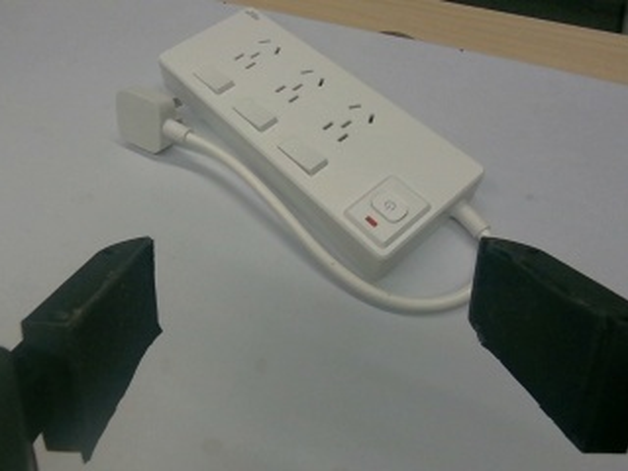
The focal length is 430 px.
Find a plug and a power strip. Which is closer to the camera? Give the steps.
Plug: at (146, 106), depth: about 25.9 cm
Power strip: at (373, 179), depth: about 23.2 cm
Depths: 23.2 < 25.9
Closer: power strip
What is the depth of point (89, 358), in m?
0.069
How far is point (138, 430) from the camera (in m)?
0.196
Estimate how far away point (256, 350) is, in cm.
21.3
